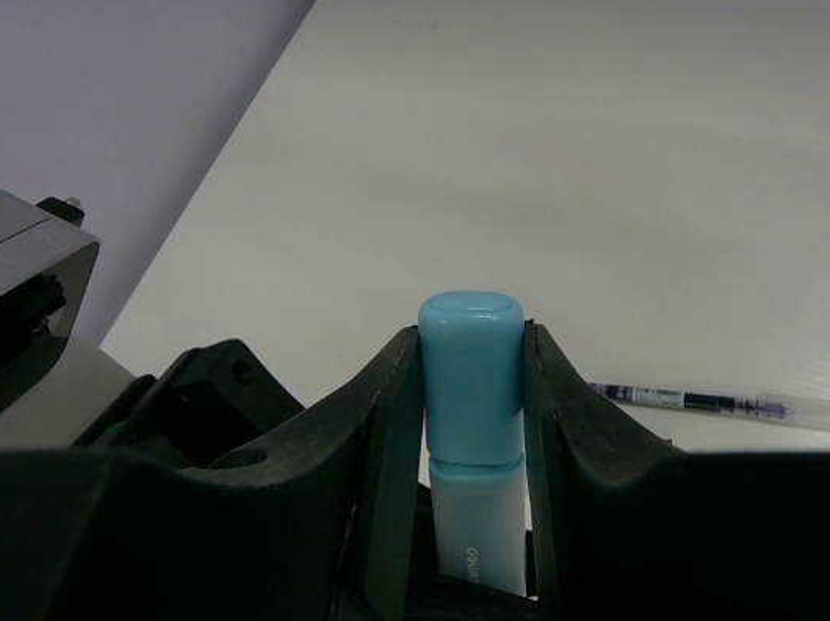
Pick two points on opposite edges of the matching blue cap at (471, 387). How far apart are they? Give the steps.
Actual size ~ 4.0 cm
Opposite edges: (471, 291), (471, 463)
Size in the image = 463 - 291 = 172 px
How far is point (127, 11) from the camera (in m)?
0.539
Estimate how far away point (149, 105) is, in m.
0.576
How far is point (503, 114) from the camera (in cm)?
50.1
